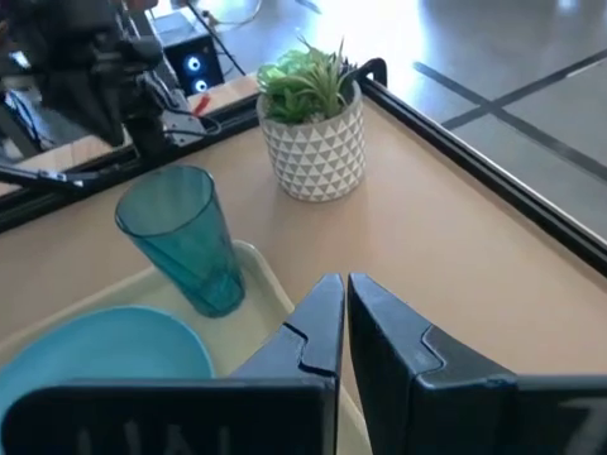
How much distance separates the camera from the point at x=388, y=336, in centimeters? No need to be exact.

It's roughly 7 cm from the lens.

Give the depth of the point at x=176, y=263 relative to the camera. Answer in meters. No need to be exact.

Around 0.38 m.

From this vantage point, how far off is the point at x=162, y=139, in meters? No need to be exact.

Looks like 0.69 m.

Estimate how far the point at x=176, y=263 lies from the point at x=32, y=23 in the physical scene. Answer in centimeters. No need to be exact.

approx 24 cm

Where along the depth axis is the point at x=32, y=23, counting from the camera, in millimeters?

361 mm, roughly.

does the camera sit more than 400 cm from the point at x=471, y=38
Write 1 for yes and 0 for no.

0

